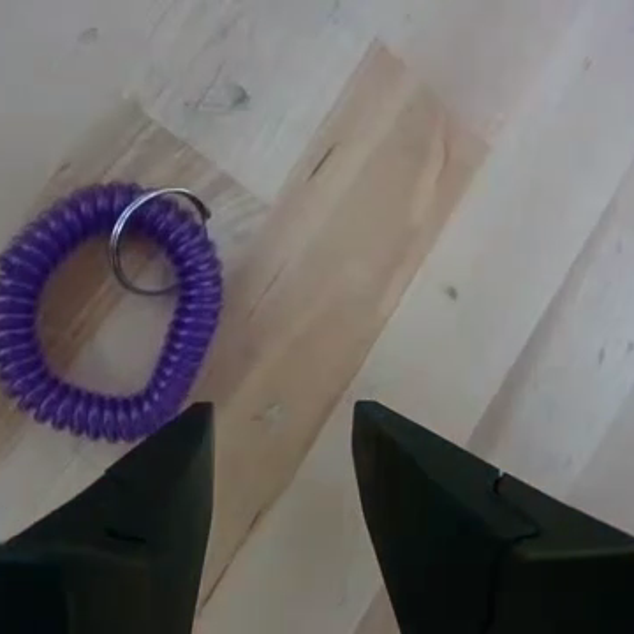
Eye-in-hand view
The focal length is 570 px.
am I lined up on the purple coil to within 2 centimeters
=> no
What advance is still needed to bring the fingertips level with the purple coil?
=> roughly 1.2 centimeters
